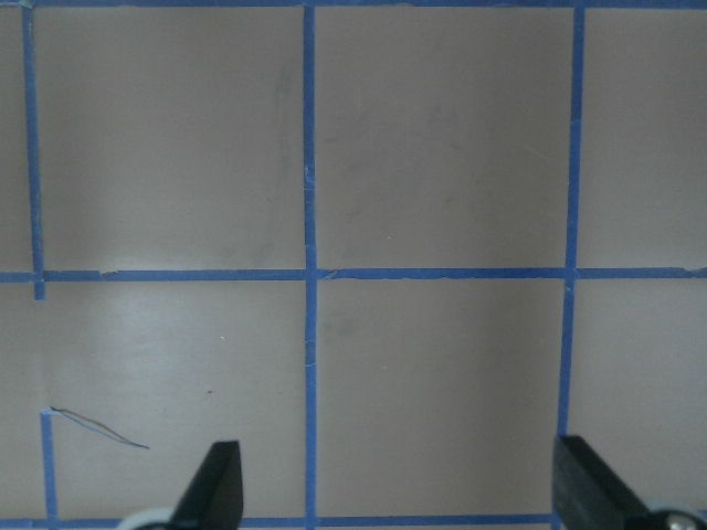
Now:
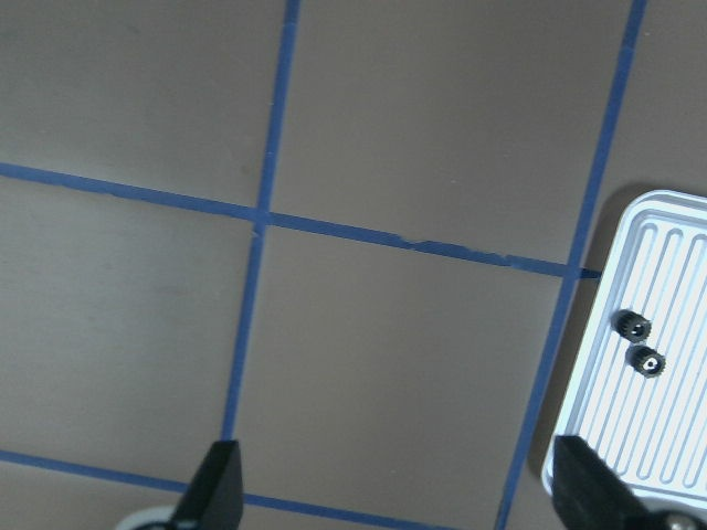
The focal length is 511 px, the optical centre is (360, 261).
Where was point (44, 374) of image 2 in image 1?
[399, 442]
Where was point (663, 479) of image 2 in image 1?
out of view
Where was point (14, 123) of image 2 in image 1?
[364, 235]
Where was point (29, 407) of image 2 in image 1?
[387, 474]
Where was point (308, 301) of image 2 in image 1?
[615, 336]
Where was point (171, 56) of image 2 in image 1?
[487, 161]
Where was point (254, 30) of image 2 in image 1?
[549, 130]
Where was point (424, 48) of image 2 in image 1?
[680, 121]
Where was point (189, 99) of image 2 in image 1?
[504, 192]
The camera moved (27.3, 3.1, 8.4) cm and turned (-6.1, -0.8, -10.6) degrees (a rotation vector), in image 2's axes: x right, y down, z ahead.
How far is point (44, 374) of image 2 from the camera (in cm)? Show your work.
Match in image 1: (399, 442)
Lens distortion: small
With the camera's turn undone = (399, 442) rotated by (6.1, 0.8, 10.6) degrees = (377, 388)
Parallax in x = 377 - 44 = 333 px
Pixels from centre = 377 - 360 = 17 px
Depth = (focal length · move right - pixels from centre · move ahead) / parallax = (511 · 27.3 - 17 · 8.4) / 333 = (13950.3 - 142.8) / 333 = 13807.5 / 333 = 41.5 cm
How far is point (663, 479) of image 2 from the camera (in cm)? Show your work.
Match in image 1: out of view, so can't triangulate
Depth ≈ 42.3 cm
